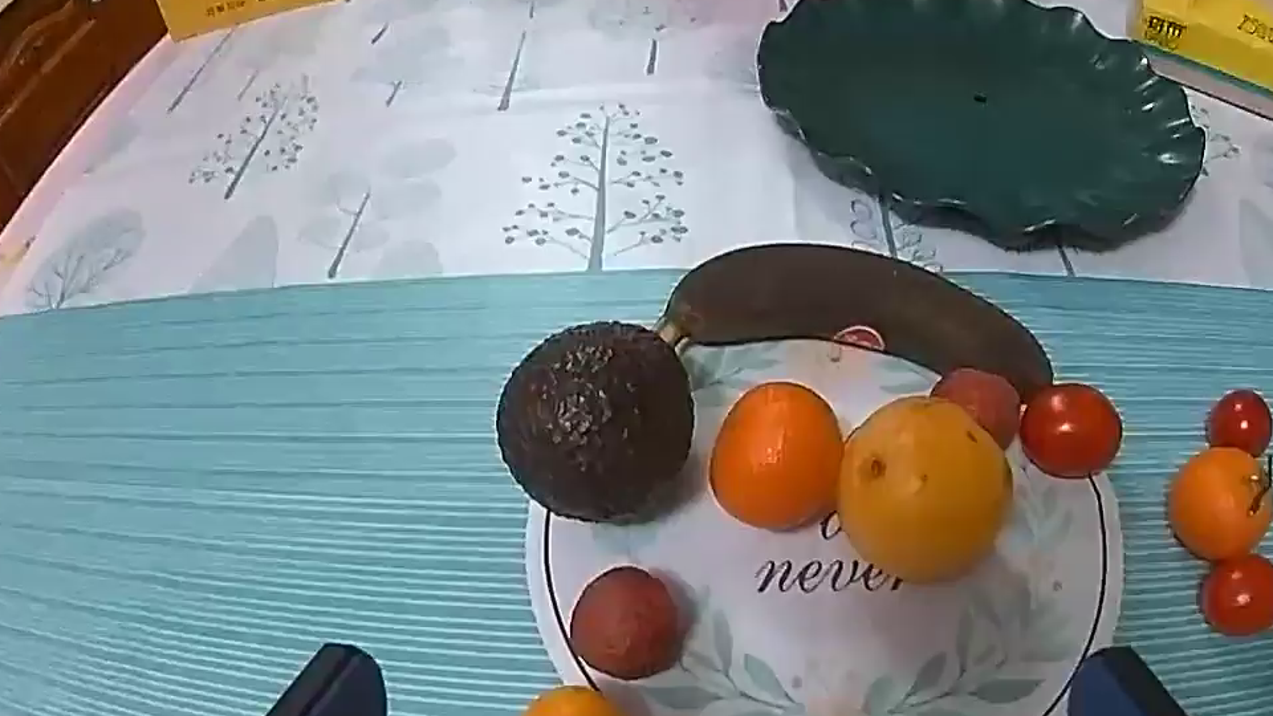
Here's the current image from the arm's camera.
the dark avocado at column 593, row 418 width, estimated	59 millimetres
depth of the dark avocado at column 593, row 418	233 millimetres
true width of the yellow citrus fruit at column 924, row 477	53 millimetres
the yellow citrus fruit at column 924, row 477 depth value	224 millimetres
